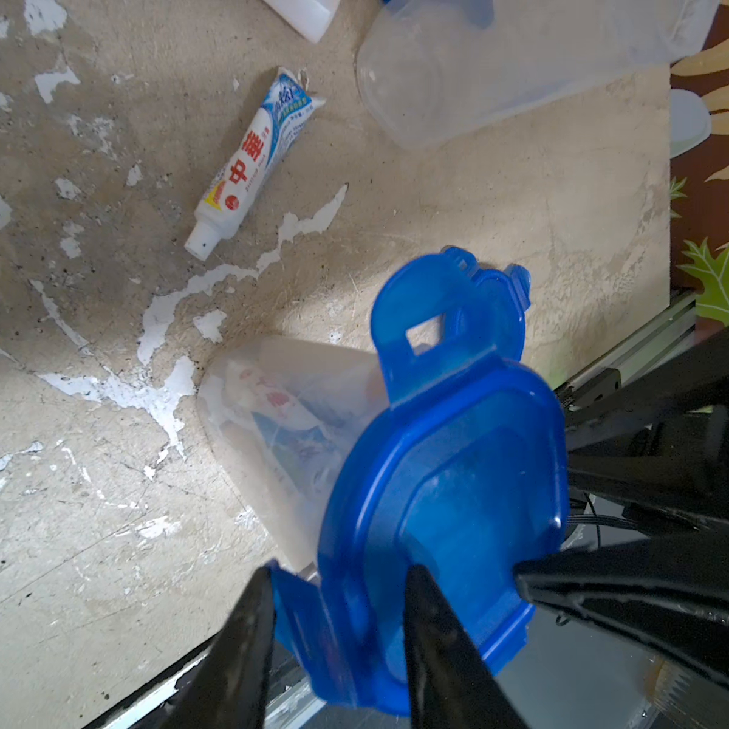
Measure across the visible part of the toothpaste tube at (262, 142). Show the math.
Actual span: about 9.6 cm
Opposite edges: (189, 251), (304, 81)
Span in pixels = sqrt((304 - 189)^2 + (251 - 81)^2) = 205 px
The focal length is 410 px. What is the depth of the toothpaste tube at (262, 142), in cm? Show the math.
Depth = focal length * actual span / span in pixels = 410 * 9.6 / 205 = 19.2 cm
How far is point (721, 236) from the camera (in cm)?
47.5
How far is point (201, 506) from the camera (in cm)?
21.6
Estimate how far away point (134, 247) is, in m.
0.18
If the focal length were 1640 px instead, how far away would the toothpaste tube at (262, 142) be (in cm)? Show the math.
Depth = focal length * actual span / span in pixels = 1640 * 9.6 / 205 = 76.8 cm
